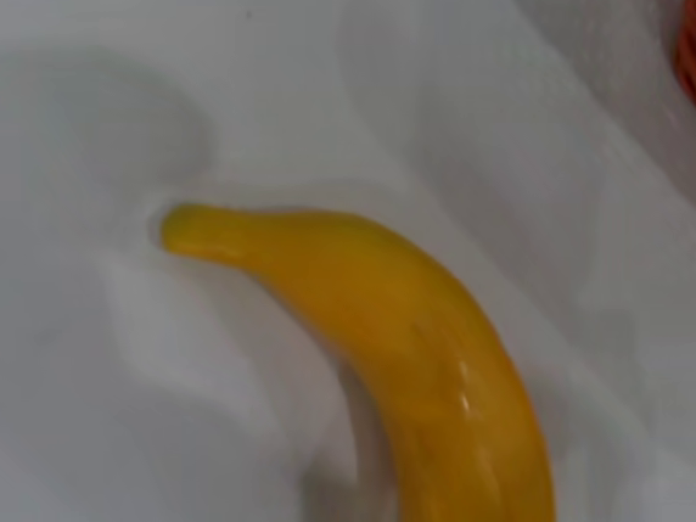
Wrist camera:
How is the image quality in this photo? The photo is rather dim and soft, with blurry detail.
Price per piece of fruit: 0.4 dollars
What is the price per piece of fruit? The price is 0.4 dollars per piece.
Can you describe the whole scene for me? A shiny yellow-orange banana lies on a pale grey-white surface, with its lower end cut off by the bottom of the frame. Soft shadows fall across the surface. Part of a reddish-orange object shows at the upper right edge.
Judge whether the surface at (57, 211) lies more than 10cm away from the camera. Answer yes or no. Yes.
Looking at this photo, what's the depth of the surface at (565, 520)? 22.3cm.
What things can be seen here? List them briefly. A banana, a pale surface, a reddish-orange object
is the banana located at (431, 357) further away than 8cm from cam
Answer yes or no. Yes.
